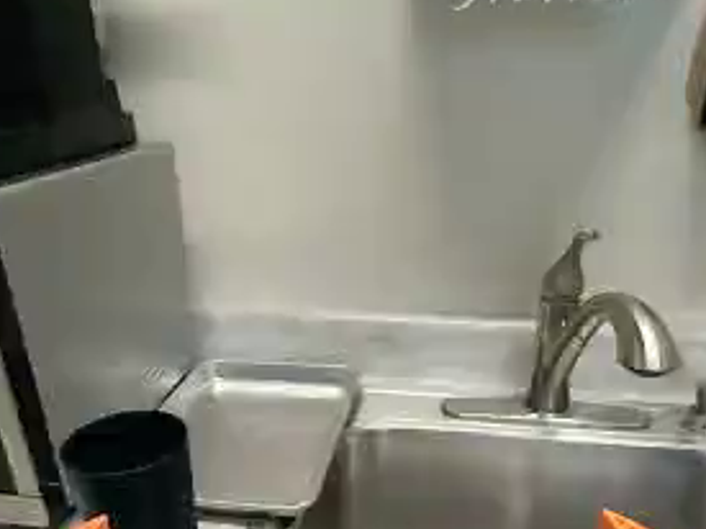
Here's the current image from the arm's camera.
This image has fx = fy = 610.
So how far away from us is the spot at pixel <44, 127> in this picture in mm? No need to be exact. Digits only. 592
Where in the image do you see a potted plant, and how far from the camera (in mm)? No potted plant visible
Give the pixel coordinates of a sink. <532, 491>
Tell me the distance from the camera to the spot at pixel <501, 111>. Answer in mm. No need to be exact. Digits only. 782
